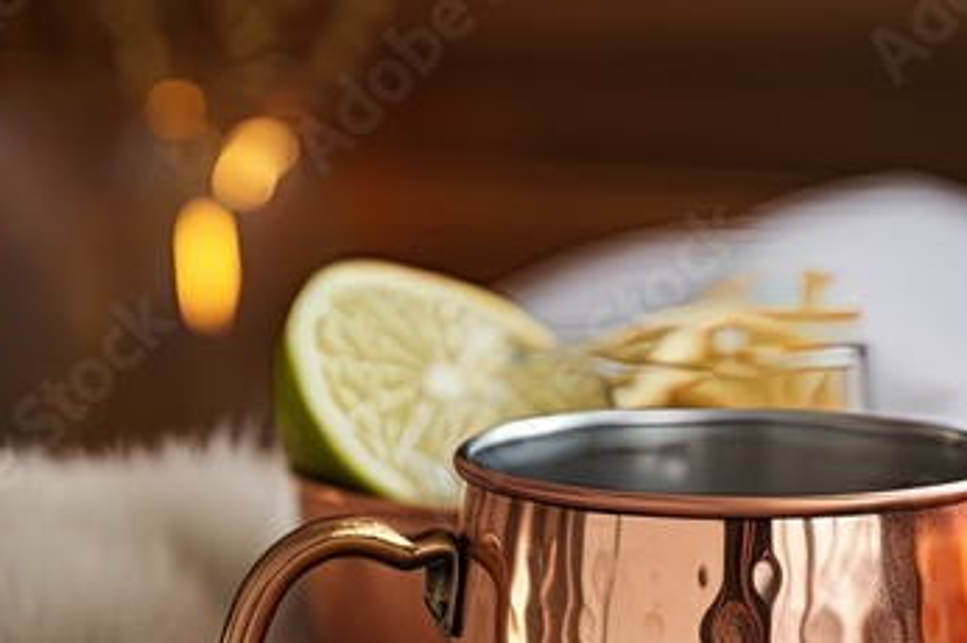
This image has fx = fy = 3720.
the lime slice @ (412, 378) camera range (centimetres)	66
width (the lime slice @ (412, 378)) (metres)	0.06
